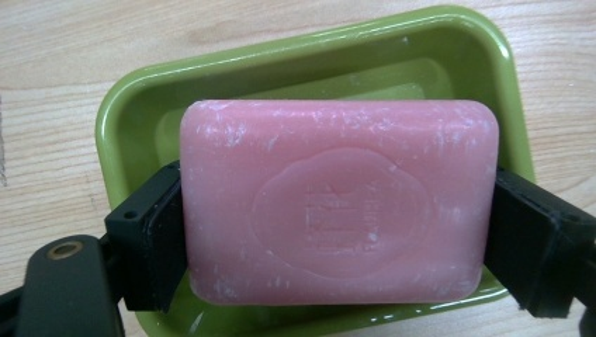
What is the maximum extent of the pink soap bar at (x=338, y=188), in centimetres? Roughly 7.4 cm.
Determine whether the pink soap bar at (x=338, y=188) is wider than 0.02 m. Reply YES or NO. YES.
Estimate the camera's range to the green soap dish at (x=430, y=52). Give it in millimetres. Roughly 103 mm.
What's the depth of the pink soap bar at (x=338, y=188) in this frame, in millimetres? Roughly 71 mm.
